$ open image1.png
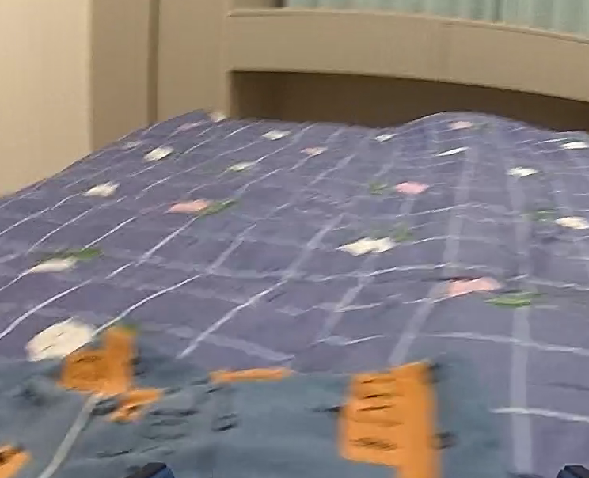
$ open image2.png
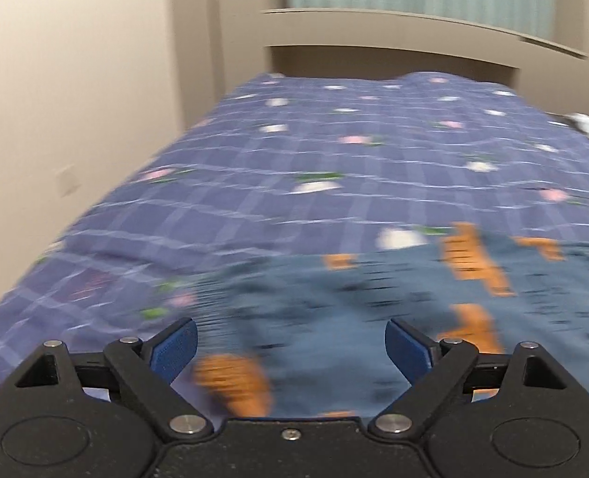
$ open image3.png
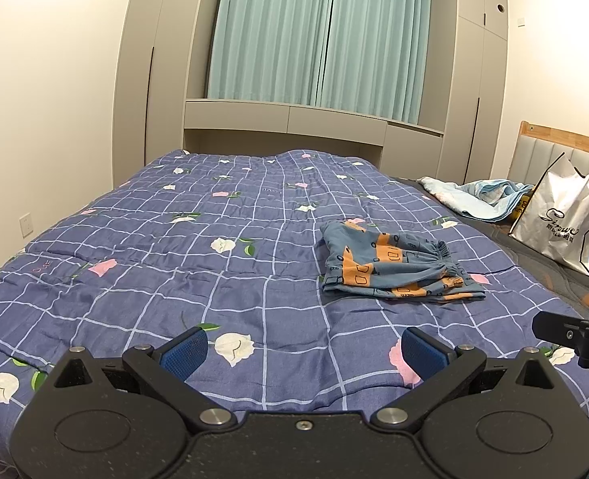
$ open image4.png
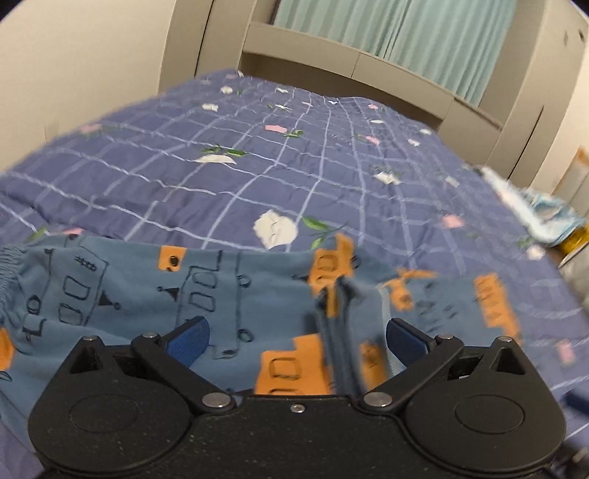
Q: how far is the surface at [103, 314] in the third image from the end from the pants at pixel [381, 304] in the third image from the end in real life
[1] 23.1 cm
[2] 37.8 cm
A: 1
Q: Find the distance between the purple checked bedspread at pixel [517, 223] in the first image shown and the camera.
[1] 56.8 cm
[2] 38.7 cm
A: 1
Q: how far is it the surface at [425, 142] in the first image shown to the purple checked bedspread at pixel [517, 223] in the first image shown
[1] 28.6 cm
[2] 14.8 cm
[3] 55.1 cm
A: 3
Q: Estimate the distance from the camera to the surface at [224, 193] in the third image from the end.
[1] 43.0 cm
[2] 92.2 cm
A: 1
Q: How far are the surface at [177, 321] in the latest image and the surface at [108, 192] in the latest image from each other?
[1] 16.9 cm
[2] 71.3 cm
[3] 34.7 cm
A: 1
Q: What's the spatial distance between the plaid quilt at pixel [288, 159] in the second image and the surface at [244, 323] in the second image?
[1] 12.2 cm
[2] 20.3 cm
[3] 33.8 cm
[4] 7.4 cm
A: 3
